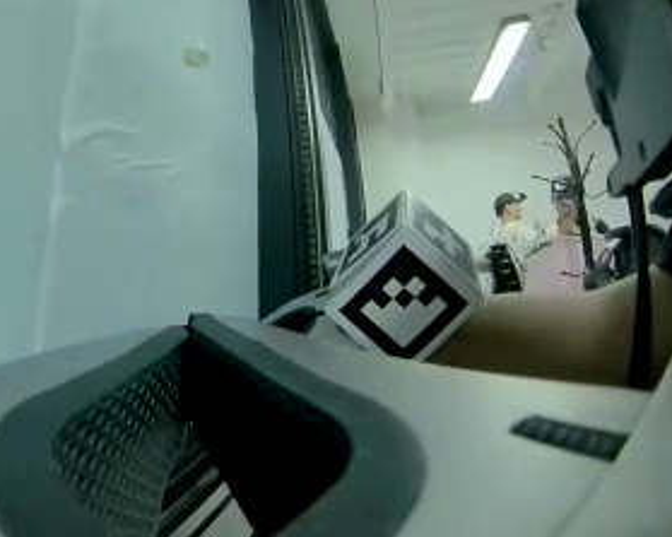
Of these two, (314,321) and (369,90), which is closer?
(314,321)

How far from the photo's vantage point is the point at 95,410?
6.6cm

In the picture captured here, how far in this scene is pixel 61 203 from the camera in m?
0.17

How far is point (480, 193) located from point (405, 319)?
3.37 meters

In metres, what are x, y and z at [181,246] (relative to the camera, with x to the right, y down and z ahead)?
(-0.134, -0.015, 0.309)

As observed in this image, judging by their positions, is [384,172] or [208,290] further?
[384,172]

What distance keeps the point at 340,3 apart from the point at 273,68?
1710mm

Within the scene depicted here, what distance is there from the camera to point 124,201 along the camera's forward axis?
224 mm

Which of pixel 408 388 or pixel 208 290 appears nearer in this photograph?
pixel 408 388

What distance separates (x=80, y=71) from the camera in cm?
16.7

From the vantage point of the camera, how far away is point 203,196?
355mm

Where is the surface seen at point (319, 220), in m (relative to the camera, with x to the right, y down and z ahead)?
(-0.023, -0.068, 0.542)

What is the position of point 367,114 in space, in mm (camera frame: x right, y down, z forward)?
(338, -1324, 3161)

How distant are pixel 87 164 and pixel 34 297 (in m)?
0.09

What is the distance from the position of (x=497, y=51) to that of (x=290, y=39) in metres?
2.27

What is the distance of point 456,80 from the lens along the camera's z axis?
316.2 cm

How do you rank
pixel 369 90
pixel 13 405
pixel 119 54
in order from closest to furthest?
pixel 13 405, pixel 119 54, pixel 369 90

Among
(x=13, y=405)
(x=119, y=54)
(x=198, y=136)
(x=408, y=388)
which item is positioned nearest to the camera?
(x=13, y=405)

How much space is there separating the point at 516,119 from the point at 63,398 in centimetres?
395.7

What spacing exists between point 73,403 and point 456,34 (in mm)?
3176

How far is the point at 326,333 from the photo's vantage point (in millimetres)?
259

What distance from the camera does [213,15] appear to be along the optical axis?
37.6 centimetres

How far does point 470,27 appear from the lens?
2461 millimetres
